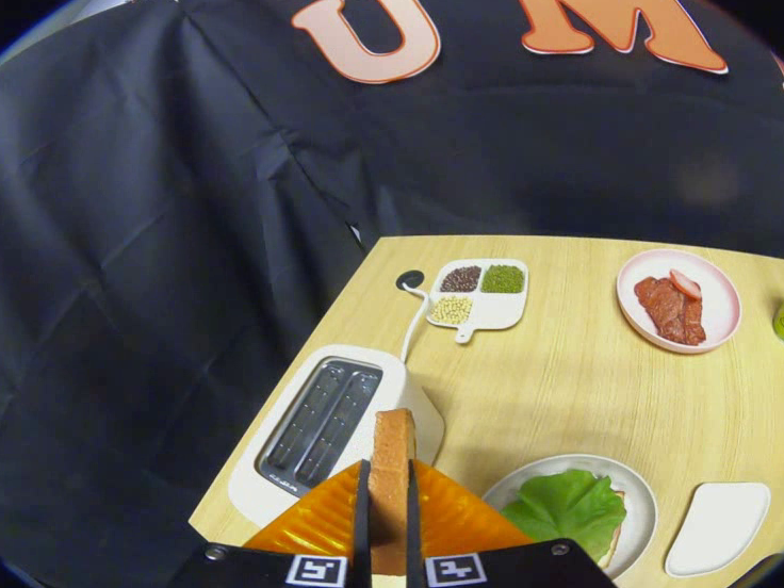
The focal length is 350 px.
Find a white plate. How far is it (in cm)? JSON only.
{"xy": [500, 307], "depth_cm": 50.3}
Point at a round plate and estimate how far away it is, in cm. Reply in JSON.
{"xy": [641, 509], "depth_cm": 22.9}
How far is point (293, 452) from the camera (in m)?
0.277
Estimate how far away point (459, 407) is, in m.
0.429
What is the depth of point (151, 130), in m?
0.537
